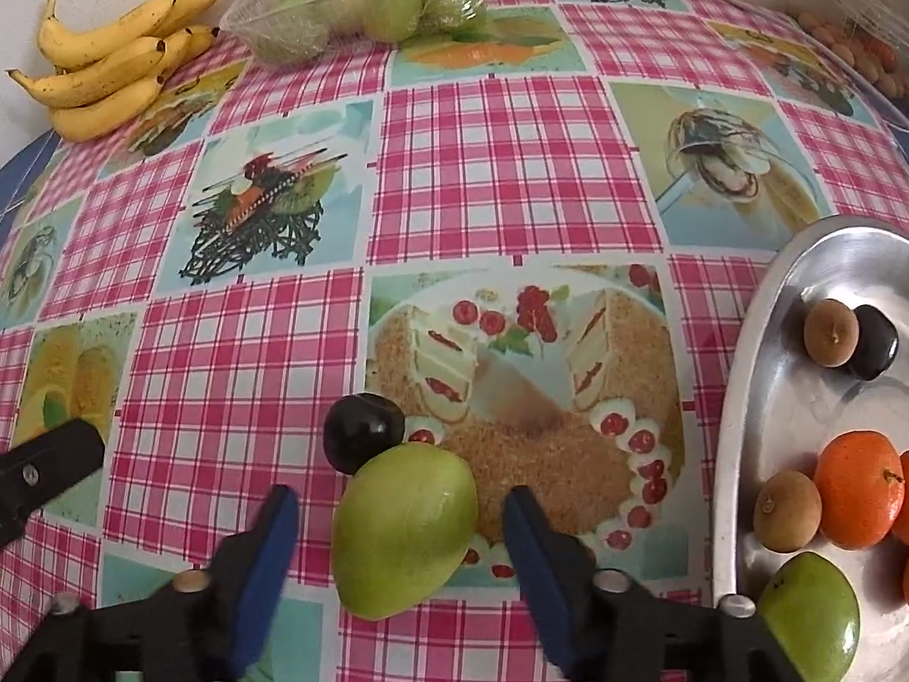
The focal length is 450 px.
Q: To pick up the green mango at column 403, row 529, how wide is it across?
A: 38 mm
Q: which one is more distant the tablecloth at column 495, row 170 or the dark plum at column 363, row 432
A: The tablecloth
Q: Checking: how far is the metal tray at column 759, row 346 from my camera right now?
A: 103 mm
